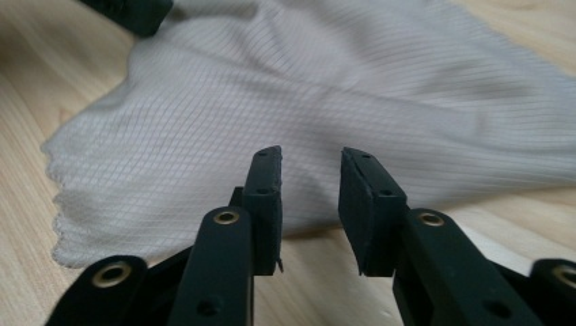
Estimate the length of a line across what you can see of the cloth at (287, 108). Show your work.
Actual size ~ 25.0 cm
Edge pixels: (47, 152), (544, 62)
Size in the image = sqrt((544 - 47)**2 + (152 - 62)**2) = 505 px
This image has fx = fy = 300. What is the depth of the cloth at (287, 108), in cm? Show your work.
Depth = focal length * actual size / size in the image = 300 * 25.0 / 505 = 14.9 cm
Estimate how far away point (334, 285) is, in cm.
10.7
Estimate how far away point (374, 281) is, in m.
0.11
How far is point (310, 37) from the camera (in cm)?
16.5
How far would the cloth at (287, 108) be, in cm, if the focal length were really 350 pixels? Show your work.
Depth = focal length * actual size / size in the image = 350 * 25.0 / 505 = 17.3 cm
